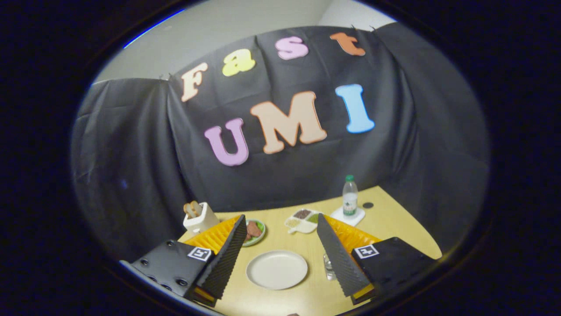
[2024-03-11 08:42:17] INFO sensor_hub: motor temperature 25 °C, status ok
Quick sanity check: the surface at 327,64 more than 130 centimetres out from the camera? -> nope
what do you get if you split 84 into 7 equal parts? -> each part would be 12.
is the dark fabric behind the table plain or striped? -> plain
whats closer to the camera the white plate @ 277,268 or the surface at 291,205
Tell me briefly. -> the white plate @ 277,268
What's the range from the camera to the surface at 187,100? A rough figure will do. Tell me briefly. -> 69 centimetres.
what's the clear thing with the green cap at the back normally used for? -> holding drinks
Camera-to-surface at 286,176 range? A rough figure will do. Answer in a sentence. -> The surface at 286,176 sits about 76 centimetres away.
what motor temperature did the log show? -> the log shows a motor temperature of 25 °c.
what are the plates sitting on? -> they're on a light wooden-looking table.
